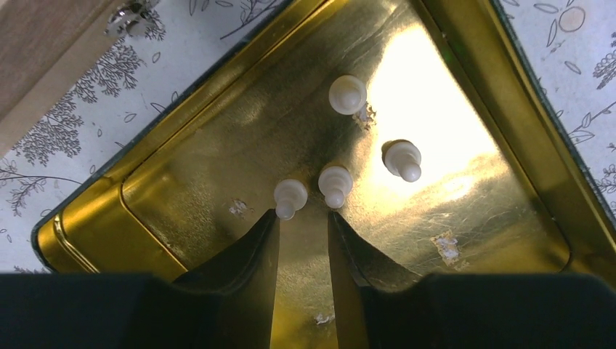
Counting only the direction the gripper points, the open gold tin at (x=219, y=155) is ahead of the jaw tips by 2.3 cm.
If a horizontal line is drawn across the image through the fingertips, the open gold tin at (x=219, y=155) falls above it.
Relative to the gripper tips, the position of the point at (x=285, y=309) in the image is lower.
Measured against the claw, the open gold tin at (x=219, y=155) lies left.
